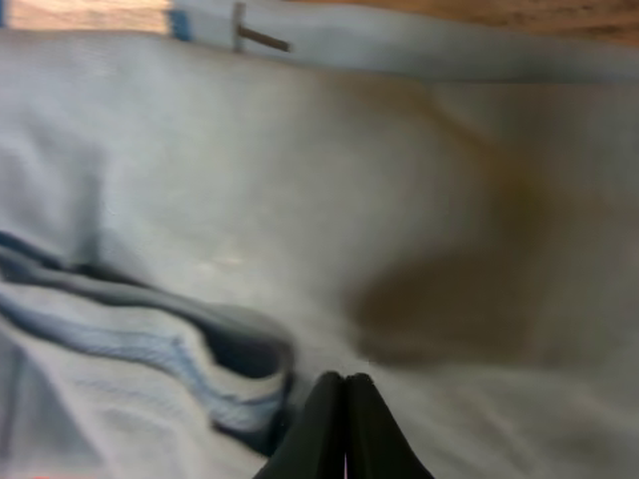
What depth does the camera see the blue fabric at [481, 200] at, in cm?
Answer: 9.4
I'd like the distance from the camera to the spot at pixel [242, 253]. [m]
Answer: 0.113
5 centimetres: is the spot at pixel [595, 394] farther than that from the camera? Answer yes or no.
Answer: yes
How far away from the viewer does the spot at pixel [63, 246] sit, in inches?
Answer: 5.0
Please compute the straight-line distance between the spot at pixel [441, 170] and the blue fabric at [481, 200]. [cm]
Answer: 1.1
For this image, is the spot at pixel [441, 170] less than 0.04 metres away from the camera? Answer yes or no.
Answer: no
